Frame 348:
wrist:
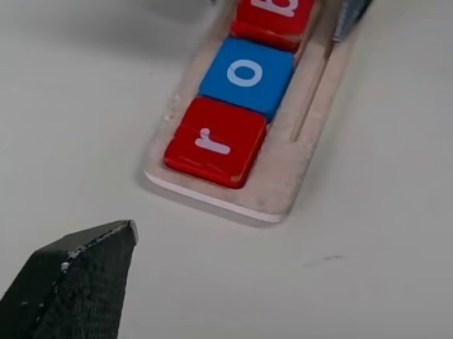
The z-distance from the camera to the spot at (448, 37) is 20.8 cm.
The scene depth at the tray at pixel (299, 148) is 18.5 cm.
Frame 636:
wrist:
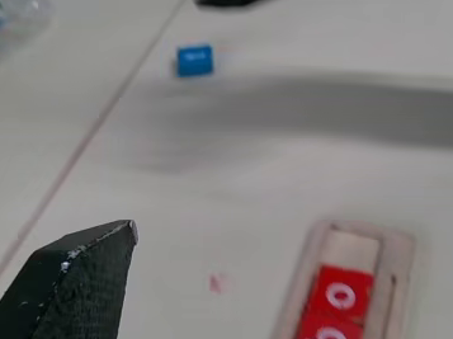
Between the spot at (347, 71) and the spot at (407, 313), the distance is 20.6 cm.
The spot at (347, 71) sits 39.1 cm from the camera.
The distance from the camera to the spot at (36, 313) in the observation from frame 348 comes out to 6.4 cm.
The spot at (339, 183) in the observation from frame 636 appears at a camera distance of 31.5 cm.
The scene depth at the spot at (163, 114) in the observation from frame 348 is 19.8 cm.
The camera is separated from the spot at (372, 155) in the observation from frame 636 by 32.9 cm.
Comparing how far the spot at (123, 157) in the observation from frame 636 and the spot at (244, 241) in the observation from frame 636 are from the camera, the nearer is the spot at (244, 241) in the observation from frame 636.
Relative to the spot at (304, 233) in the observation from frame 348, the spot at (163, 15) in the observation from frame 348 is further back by 5.1 cm.
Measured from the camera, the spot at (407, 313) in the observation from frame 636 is 25.1 cm away.
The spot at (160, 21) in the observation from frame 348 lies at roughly 22.1 cm from the camera.
